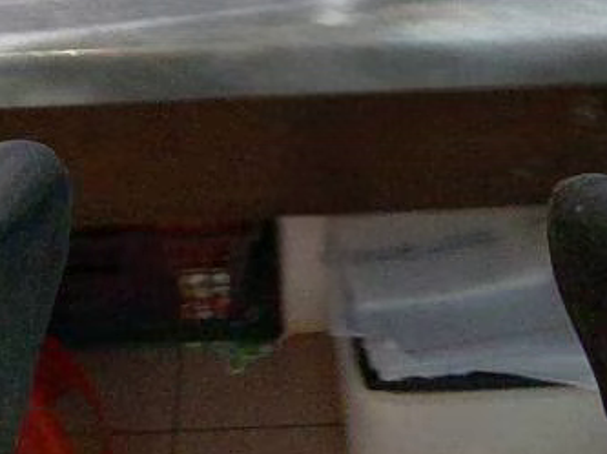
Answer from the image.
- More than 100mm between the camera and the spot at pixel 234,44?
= yes
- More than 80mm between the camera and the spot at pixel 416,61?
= yes
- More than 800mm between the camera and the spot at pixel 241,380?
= yes
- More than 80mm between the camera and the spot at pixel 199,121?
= yes
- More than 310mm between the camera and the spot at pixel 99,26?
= no
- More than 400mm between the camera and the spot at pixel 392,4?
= no
